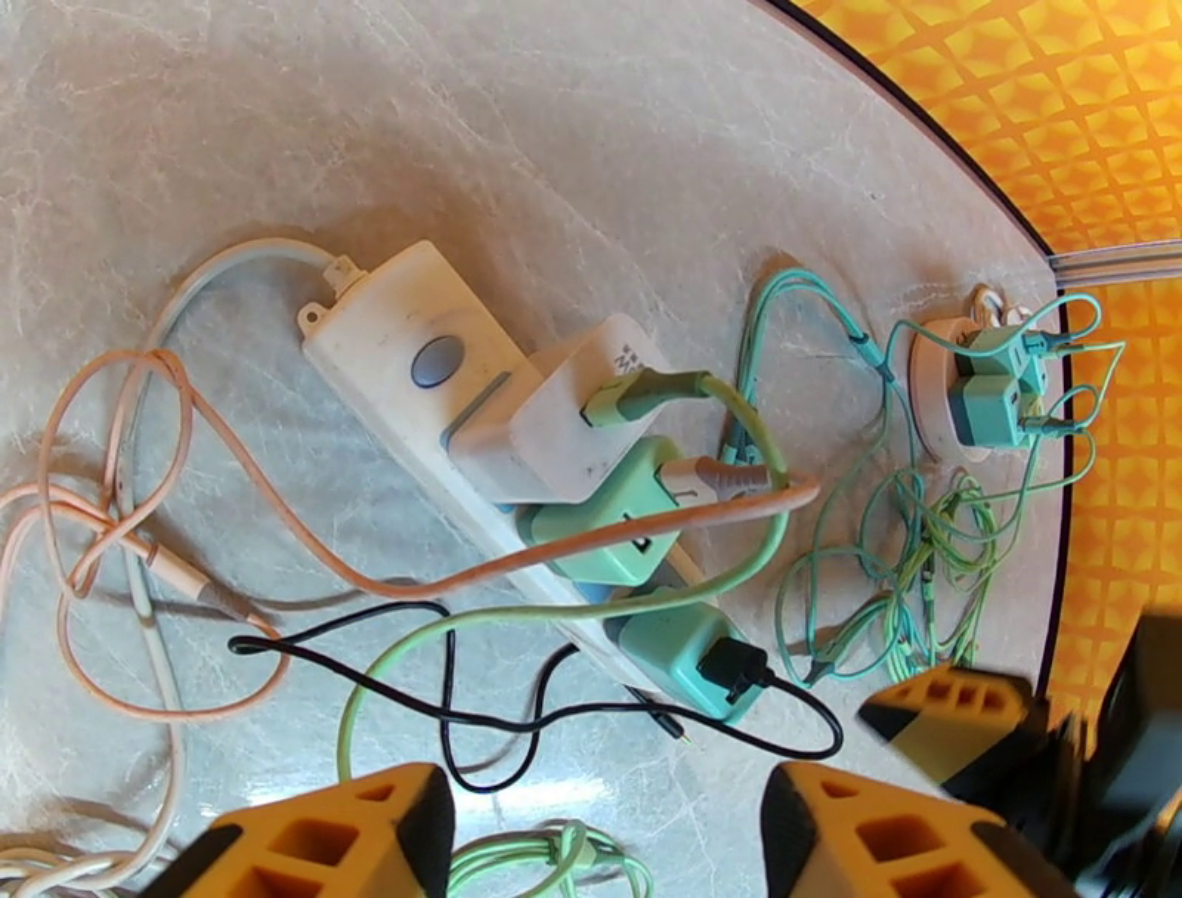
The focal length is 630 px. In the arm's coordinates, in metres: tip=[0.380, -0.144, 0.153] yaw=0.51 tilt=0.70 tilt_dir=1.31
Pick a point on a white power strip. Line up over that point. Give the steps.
White power strip: at (408, 347)
Spot straight below the gripper: (400, 611)
Offset right in the picture ≈ -0.006 m
Offset up in the picture ≈ 0.086 m
Picture right, in the arm's axes = (cos(yaw), sin(yaw)) = (cos(0.51), sin(0.51)) = (0.873, 0.488)
Picture up, in the arm's axes = (-sin(yaw), cos(yaw)) = (-0.488, 0.873)
Move = offset right × picture right + offset up × picture up = -0.006 × (0.873, 0.488) + 0.086 × (-0.488, 0.873) = (-0.047, 0.072) m
Goal = tip + move = (0.380, -0.144) + (-0.047, 0.072) = (0.333, -0.072) m
Length of the move = √((-0.047)² + 0.072²) = 0.086 m
Lined up before moving (within 0.02 m)? 0.086 ≥ 0.02, so no
